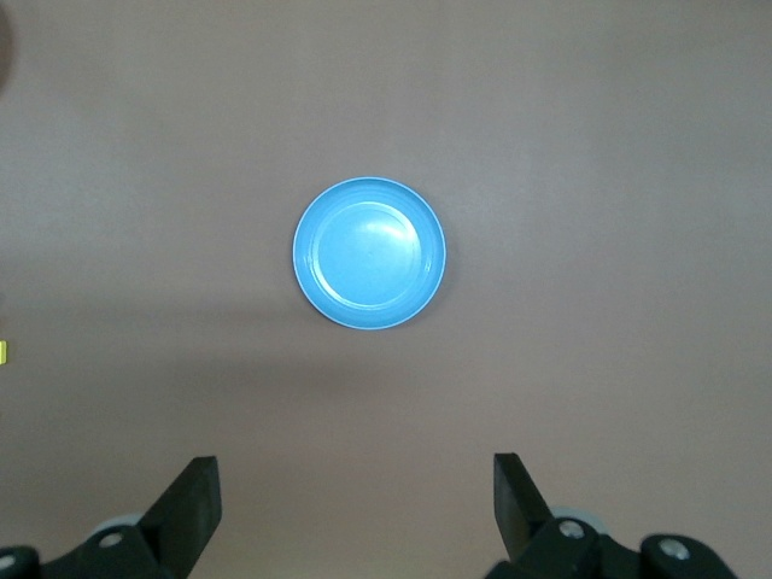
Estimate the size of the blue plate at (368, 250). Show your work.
True span ~ 19.7 cm
Opposite edges: (293, 253), (445, 253)
Span in pixels = 445 - 293 = 152 px
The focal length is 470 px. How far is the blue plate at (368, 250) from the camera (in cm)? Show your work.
Distance from the camera = focal length * true span / span in pixels = 470 * 19.7 / 152 = 60.9 cm
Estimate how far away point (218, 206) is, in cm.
62.1
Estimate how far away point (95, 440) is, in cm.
65.1
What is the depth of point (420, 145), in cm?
61.4
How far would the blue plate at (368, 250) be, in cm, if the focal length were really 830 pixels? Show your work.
Distance from the camera = focal length * true span / span in pixels = 830 * 19.7 / 152 = 107.6 cm
